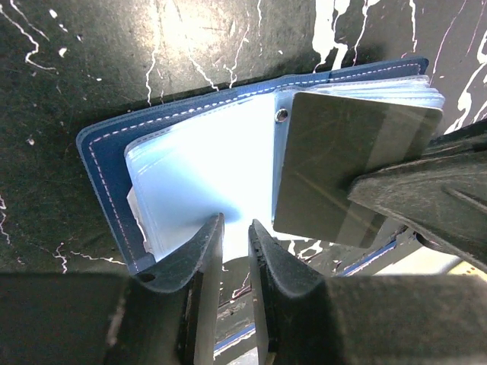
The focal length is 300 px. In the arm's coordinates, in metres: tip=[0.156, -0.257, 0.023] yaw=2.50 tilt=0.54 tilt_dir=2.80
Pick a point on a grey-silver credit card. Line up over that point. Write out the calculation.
Grey-silver credit card: pixel (342, 138)
Spot straight below the gripper: (233, 220)
Gap right in the picture ≈ 0.041 m
Gap up in the picture ≈ 0.047 m
Picture right, in the arm's axes = (cos(yaw), sin(yaw)) = (cos(2.50), sin(2.50)) = (-0.801, 0.598)
Picture up, in the arm's axes = (-sin(yaw), cos(yaw)) = (-0.598, -0.801)
Move = gap right · picture right + gap up · picture up = 0.041 · (-0.801, 0.598) + 0.047 · (-0.598, -0.801) = (-0.061, -0.013) m
New position = tip + move = (0.156, -0.257) + (-0.061, -0.013) = (0.095, -0.270) m
Distance to move = √((-0.061)² + (-0.013)²) = 0.062 m
Already lined up (within 0.02 m)? 0.062 ≥ 0.02, so no
